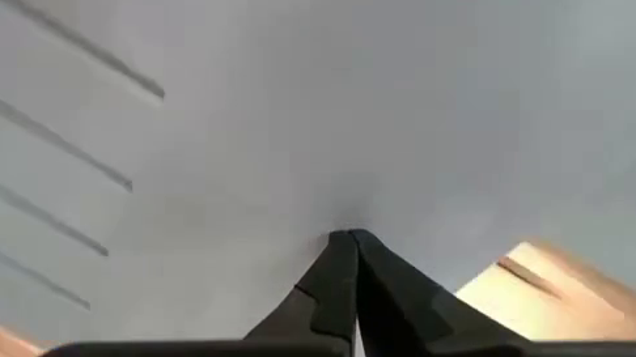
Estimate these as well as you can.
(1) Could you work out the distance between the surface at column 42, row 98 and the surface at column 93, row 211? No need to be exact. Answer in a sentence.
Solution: The distance separating the surface at column 42, row 98 and the surface at column 93, row 211 is roughly 36 millimeters.
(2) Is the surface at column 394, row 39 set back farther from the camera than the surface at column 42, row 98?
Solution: nope
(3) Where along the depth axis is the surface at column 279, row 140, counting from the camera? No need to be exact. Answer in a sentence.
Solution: Along the camera's viewing axis, the surface at column 279, row 140 is 106 millimeters out.
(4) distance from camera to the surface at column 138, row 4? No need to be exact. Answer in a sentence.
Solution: From the viewpoint of this photo, the surface at column 138, row 4 is 94 millimeters away.
